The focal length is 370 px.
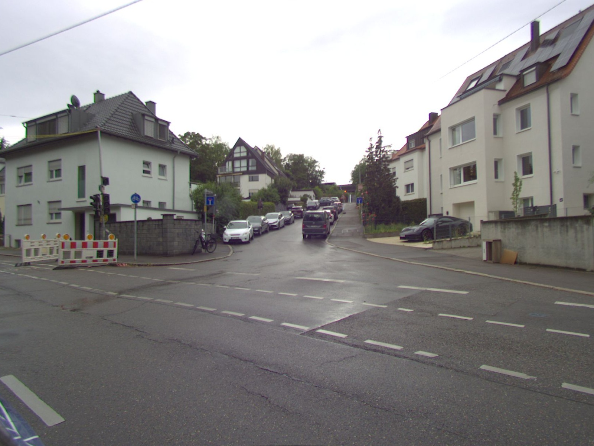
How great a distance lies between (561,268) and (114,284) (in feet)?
42.6

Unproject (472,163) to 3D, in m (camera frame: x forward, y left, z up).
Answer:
(26.54, -12.52, 4.10)

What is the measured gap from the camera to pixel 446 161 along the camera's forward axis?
2873 centimetres

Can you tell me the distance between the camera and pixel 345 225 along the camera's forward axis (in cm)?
3856

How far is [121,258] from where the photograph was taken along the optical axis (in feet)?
57.0

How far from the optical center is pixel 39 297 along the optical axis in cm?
857

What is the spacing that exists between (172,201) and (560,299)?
27206 mm

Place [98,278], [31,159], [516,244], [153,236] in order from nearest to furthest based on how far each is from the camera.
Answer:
[98,278]
[516,244]
[153,236]
[31,159]

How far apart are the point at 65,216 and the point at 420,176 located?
36032 millimetres

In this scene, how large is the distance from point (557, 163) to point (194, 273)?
840 inches

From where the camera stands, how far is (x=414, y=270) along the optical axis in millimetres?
11241

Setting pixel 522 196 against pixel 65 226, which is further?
pixel 65 226

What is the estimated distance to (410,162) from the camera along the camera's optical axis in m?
45.4

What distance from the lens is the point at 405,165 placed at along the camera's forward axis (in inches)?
1824

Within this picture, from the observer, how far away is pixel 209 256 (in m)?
18.1

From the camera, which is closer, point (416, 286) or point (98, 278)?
point (416, 286)

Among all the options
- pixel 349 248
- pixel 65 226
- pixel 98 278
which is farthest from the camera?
pixel 65 226

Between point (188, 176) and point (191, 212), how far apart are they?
5.53 metres

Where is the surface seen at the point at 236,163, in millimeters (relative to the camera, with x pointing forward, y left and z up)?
(70373, 11519, 10922)

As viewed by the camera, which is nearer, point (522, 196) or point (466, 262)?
point (466, 262)

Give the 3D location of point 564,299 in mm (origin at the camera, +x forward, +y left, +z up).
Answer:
(6794, -4866, -1350)

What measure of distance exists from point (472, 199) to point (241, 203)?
57.0 feet

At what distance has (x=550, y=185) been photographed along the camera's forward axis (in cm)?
2204
